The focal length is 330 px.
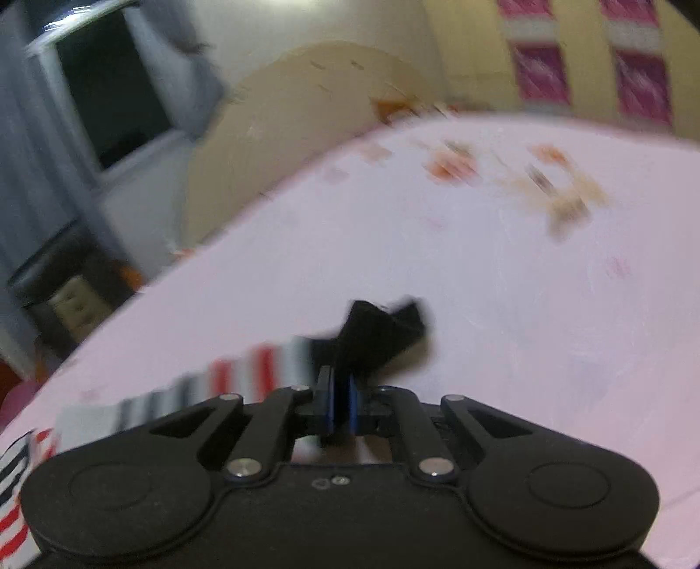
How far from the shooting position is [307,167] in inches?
61.55

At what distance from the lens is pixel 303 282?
0.223 meters

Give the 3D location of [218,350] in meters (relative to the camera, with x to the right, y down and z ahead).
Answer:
(-0.083, 0.034, 0.201)

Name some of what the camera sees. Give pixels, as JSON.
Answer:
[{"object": "dark window", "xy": [110, 88]}]

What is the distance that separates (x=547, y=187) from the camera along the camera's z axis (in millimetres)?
205

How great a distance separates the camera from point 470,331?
0.470 feet

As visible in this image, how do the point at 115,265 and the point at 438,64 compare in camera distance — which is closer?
the point at 115,265

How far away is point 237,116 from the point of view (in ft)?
4.335

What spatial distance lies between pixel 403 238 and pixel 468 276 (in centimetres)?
6.3

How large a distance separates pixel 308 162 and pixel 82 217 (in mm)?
1153

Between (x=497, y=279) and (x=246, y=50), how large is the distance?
1.696 metres

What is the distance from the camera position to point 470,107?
6.198 ft

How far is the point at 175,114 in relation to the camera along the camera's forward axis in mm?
1242

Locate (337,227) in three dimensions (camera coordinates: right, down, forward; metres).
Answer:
(-0.006, -0.059, 0.265)

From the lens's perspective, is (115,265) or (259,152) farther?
(259,152)

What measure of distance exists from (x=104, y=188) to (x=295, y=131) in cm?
99.1

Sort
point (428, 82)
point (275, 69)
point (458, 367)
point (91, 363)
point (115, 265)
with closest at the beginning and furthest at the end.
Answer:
1. point (458, 367)
2. point (91, 363)
3. point (115, 265)
4. point (275, 69)
5. point (428, 82)

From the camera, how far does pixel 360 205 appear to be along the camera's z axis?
281 mm
